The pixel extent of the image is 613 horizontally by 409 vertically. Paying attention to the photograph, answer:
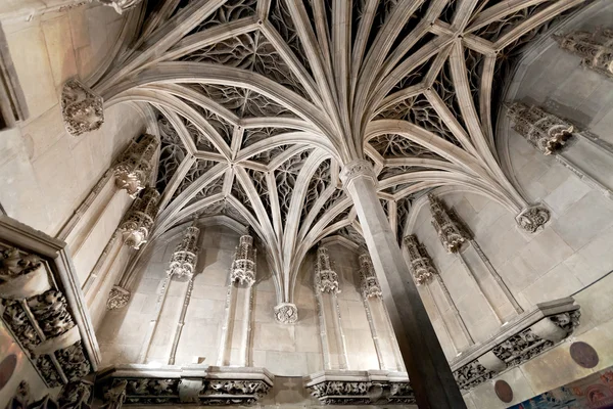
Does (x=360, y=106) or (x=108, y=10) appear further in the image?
(x=360, y=106)

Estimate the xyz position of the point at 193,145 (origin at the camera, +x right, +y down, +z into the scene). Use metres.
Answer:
(-3.26, -1.70, 9.35)

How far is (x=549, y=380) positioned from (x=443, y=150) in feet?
19.1

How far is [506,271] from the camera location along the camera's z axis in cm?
769

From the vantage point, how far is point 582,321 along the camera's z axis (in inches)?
232

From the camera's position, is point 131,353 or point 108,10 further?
point 131,353

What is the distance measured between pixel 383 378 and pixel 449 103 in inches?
292

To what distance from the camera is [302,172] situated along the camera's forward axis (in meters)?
10.3

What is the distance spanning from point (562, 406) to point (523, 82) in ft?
25.2

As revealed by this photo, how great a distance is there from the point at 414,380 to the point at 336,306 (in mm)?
5782

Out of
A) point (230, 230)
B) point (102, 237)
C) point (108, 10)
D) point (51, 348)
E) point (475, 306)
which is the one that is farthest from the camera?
point (230, 230)

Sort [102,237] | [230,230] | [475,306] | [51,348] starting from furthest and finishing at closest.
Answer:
[230,230]
[475,306]
[102,237]
[51,348]

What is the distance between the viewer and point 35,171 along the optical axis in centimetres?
439

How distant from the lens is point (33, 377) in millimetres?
4355

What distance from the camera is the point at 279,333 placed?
8.38 m

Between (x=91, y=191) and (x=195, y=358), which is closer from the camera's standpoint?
(x=91, y=191)

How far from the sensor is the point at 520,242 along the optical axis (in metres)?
7.55

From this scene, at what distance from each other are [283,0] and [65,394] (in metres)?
8.37

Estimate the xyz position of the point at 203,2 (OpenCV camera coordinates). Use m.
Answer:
(-2.15, -4.22, 6.77)

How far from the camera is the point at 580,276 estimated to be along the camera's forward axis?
622 cm

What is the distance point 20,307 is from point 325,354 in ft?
20.8

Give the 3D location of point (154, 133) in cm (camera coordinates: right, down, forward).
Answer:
(-405, -189, 864)

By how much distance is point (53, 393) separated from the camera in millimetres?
4887
